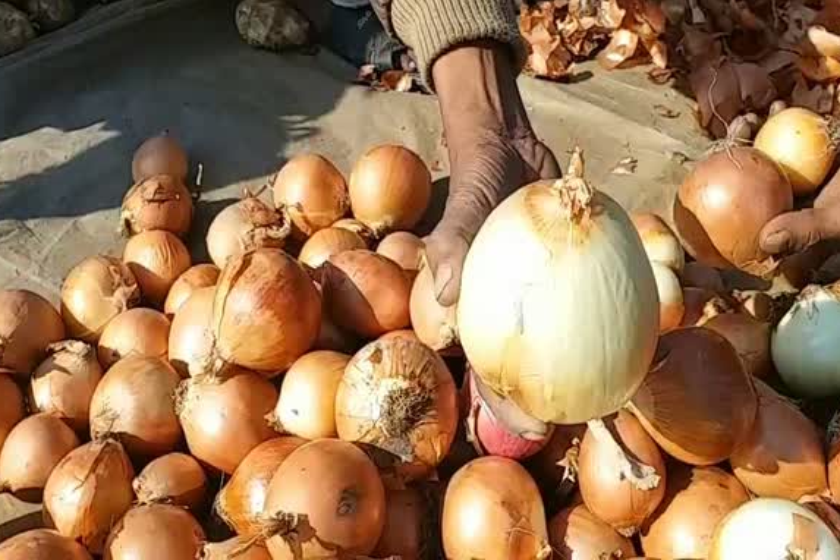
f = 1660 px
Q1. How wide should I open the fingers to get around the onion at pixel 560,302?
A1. About 0.103 meters across.

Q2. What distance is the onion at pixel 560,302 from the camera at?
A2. That's 0.853 meters.

